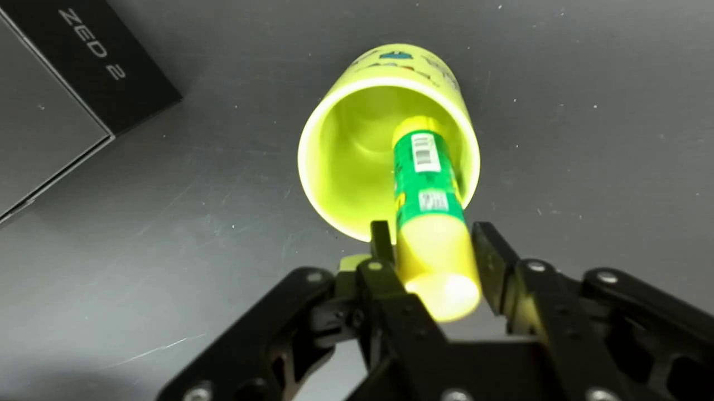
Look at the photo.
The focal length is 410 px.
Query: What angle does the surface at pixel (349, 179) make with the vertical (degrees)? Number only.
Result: 3
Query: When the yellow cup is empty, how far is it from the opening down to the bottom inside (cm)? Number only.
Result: 9.2
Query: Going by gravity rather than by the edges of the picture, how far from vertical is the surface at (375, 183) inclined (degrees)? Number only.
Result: 5
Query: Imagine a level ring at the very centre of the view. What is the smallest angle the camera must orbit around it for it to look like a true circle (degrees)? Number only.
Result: 31
